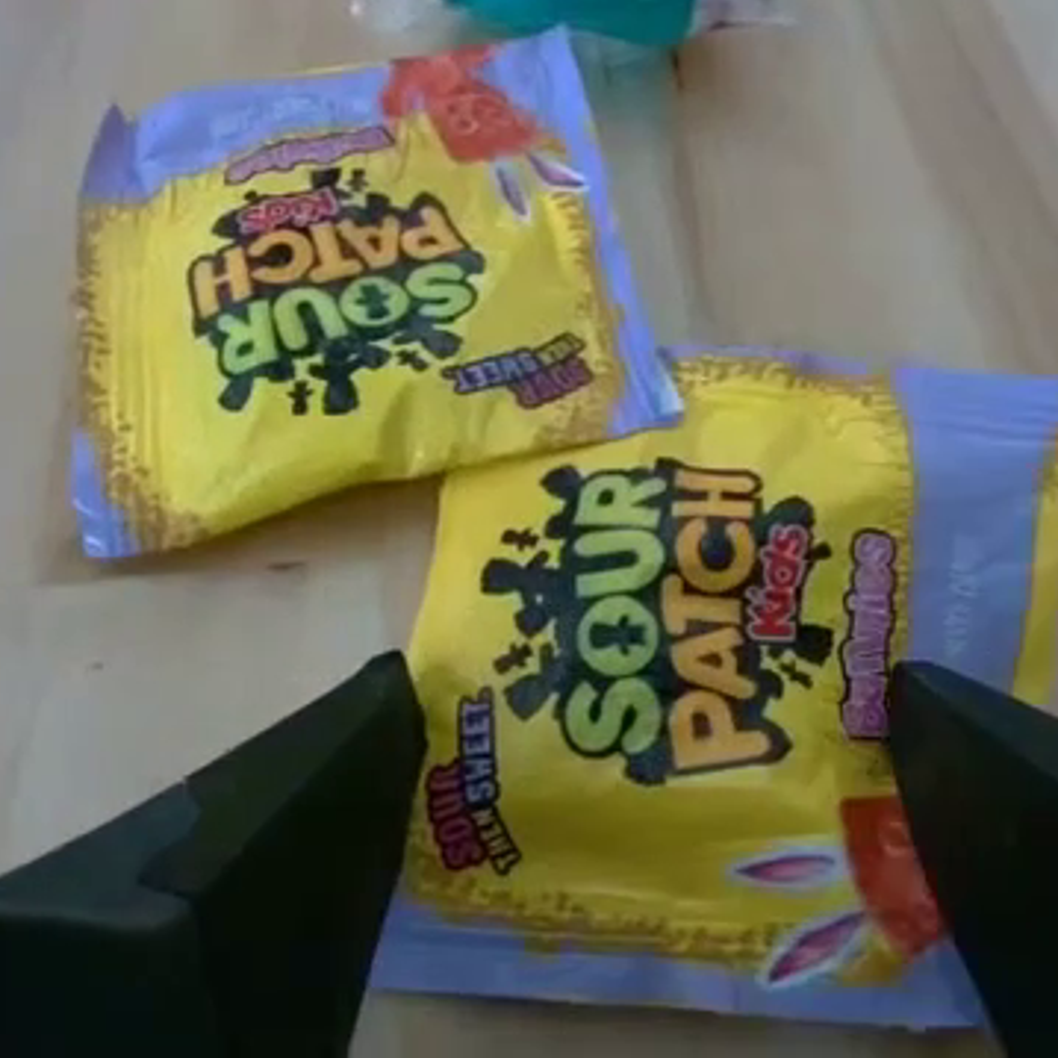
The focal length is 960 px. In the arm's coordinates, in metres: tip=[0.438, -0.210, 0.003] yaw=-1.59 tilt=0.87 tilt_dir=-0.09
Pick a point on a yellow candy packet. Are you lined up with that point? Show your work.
Yellow candy packet: pixel (361, 310)
Where the gripper would land if lowered vertically: (656, 702)
Gap right in the image ≈ -0.037 m
Gap up in the image ≈ 0.047 m
Image right, in the arm's axes = (cos(yaw), sin(yaw)) = (cos(-1.59), sin(-1.59)) = (-0.019, -1.000)
Image up, in the arm's axes = (-sin(yaw), cos(yaw)) = (1.000, -0.019)
Move = gap right * image right + gap up * image up = -0.037 * (-0.019, -1.000) + 0.047 * (1.000, -0.019) = (0.048, 0.036) m
New position = tip + move = (0.438, -0.210) + (0.048, 0.036) = (0.486, -0.174) m
Length of the move = sqrt(0.048^2 + 0.036^2) = 0.060 m
Lined up (within 0.02 m)? 0.060 >= 0.02, so no
